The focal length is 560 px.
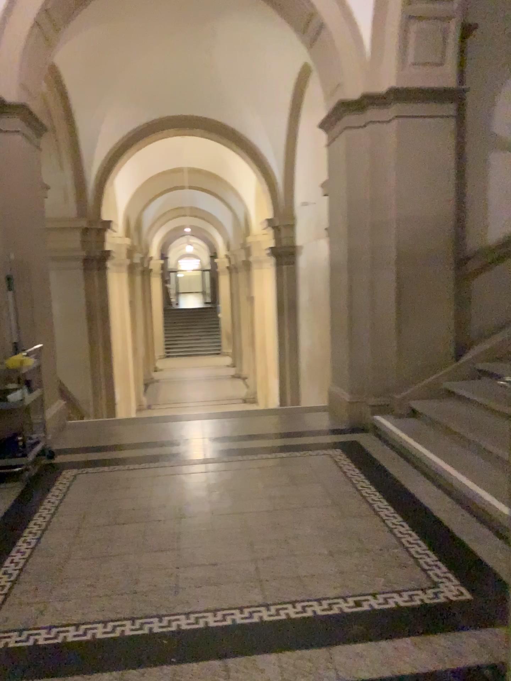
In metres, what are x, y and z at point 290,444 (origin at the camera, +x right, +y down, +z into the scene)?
(0.29, 0.92, 4.90)

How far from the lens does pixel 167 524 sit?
3.37 metres

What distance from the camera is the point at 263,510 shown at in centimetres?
352

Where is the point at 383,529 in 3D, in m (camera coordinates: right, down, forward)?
(0.73, 1.09, 3.21)

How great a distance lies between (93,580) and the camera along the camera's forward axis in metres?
2.77

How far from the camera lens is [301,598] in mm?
2545

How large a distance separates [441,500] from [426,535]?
0.54 meters

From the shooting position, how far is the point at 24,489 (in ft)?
13.1

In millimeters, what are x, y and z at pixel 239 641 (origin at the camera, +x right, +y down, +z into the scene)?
(-69, 1219, 2260)

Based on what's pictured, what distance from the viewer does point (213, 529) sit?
3.28m

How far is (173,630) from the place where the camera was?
2.35 m

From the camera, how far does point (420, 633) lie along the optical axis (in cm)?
229

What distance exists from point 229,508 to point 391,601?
4.38 feet

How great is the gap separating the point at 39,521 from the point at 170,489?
87 centimetres

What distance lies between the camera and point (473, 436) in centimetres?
412
